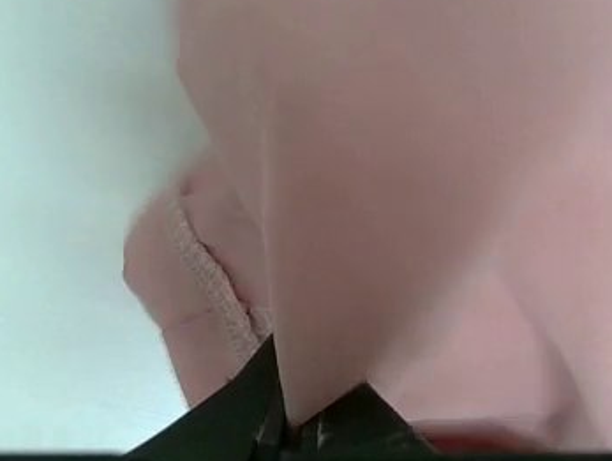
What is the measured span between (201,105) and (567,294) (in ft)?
0.316

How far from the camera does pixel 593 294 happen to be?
15.3cm

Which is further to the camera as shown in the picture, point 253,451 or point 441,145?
point 441,145

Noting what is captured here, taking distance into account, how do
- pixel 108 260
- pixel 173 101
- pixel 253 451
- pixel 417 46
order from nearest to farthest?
pixel 253 451
pixel 417 46
pixel 173 101
pixel 108 260

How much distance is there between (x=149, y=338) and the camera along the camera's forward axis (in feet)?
0.788

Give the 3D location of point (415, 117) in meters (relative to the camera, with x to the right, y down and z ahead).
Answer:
(0.023, -0.023, 0.143)

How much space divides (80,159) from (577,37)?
0.137m

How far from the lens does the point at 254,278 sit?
186 millimetres

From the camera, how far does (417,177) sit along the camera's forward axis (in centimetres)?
14.4

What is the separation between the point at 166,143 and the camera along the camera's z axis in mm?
195

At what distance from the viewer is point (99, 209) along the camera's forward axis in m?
0.212

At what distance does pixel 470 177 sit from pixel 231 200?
2.71 inches

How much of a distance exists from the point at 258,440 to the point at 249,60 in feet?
0.291

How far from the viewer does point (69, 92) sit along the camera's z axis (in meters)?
0.190

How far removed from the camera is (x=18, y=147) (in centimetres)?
20.3

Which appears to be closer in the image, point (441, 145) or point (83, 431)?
point (441, 145)

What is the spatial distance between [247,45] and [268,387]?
7.7 cm

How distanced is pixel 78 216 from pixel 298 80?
0.102m

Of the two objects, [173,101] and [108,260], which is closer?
[173,101]

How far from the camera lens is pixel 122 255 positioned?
0.221 metres

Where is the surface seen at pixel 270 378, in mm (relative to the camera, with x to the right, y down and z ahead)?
(-5, 23, 109)

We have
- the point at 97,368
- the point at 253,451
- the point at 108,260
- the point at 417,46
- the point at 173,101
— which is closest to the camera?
the point at 253,451

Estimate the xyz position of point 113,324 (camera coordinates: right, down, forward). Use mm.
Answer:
(-66, 32, 239)
